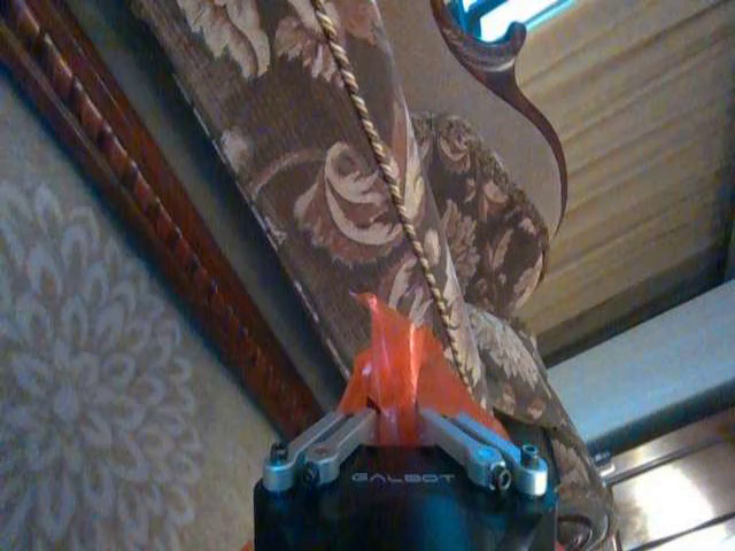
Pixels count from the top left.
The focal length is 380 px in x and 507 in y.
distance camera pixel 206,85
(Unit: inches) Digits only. 14.7
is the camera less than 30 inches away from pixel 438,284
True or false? true
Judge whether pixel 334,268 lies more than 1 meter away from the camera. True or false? false
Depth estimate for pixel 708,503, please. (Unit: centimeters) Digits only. 217.4
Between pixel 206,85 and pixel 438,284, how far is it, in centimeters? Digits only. 35.9
